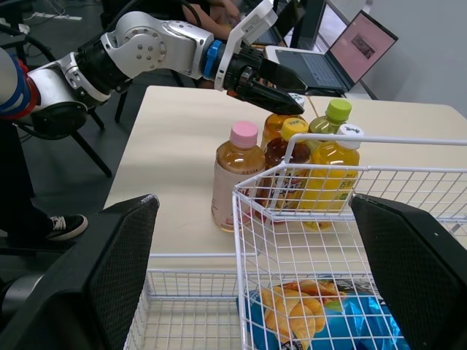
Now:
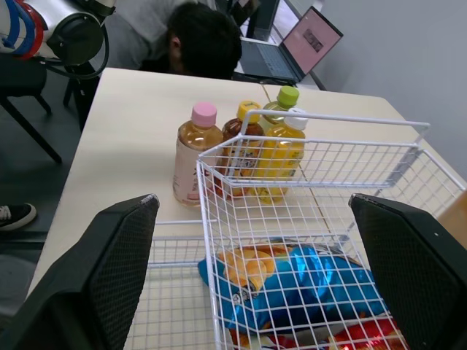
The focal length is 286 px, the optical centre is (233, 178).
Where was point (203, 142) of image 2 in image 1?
[243, 164]
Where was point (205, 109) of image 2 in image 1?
[245, 129]
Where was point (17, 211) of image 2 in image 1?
[71, 221]
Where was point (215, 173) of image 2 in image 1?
[254, 205]
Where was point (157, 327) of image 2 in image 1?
out of view
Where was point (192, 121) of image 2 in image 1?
[231, 141]
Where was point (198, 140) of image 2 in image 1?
[237, 161]
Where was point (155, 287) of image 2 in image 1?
[189, 323]
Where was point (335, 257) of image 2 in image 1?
hidden
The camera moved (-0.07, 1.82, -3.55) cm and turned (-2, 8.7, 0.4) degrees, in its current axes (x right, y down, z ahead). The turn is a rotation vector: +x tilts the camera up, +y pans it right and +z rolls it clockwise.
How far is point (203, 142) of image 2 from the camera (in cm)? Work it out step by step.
Same point in image 1: (243, 164)
Lens distortion: small
Corrected for the turn = (243, 164) rotated by (2, -8.7, -0.4) degrees = (199, 154)
Parallax in y = 154 - 142 = 12 px
Pixels from centre = 154 - 178 = -24 px
Depth = (focal length * move down - pixels from centre * move ahead) / parallax = (286 * 1.82 - (-24) * (-3.55)) / 12 = (520.52 - 85.2) / 12 = 435.32 / 12 = 36.3 cm
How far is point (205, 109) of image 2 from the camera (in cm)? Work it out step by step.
Same point in image 1: (245, 129)
Lens distortion: small
Corrected for the turn = (245, 129) rotated by (2, -8.7, -0.4) degrees = (201, 118)
Parallax in y = 118 - 109 = 9 px, too small to triangulate
Depth ~ 35.6 cm
